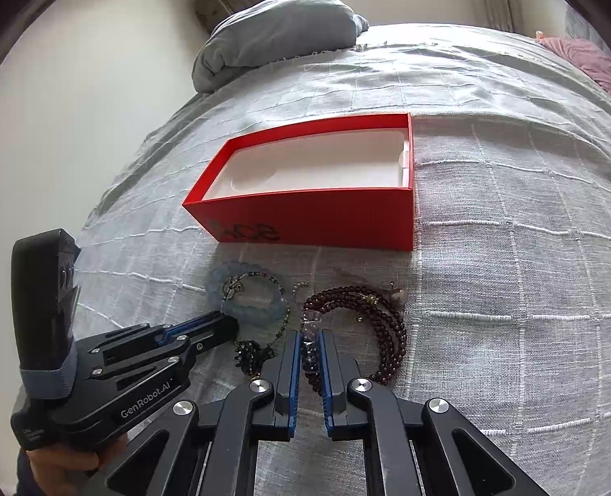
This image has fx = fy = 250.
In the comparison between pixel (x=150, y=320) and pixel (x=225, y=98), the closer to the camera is pixel (x=150, y=320).
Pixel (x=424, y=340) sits 0.124 m from the camera.
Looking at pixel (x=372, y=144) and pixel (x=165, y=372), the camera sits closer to pixel (x=165, y=372).
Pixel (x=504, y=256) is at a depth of 0.130 m.
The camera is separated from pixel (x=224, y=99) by 0.580 m.
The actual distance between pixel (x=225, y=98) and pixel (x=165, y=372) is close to 0.701 m.
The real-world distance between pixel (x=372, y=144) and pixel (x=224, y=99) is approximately 0.593 m.
